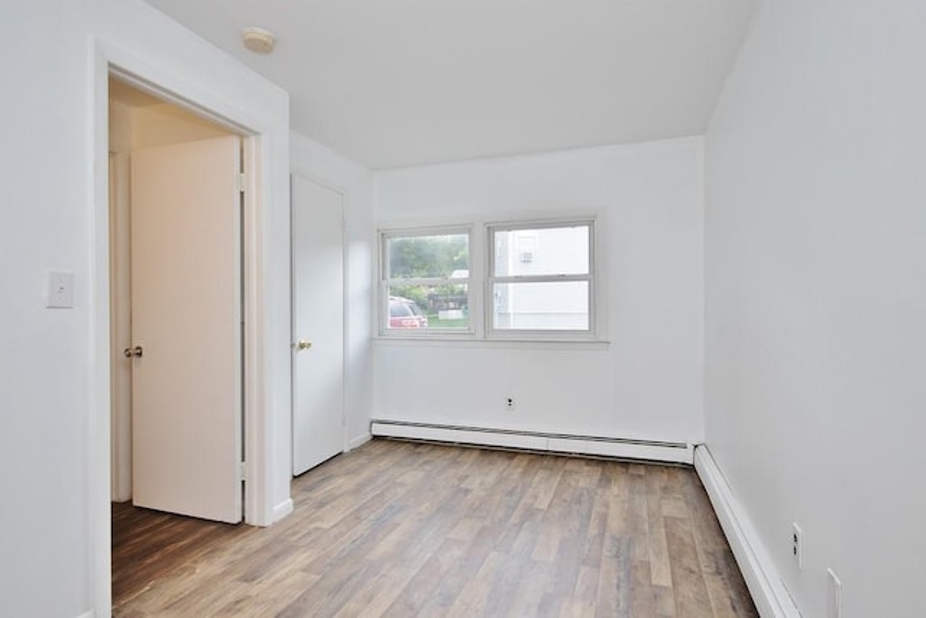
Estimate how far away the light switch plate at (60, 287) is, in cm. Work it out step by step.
Endpoints: (59, 270), (59, 308)
Actual size ≈ 13.2 cm
Apparent size = 308 - 270 = 38 px
Focal length ≈ 480 px
Depth = focal length · actual size / apparent size = 480 · 13.2 / 38 = 166.7 cm
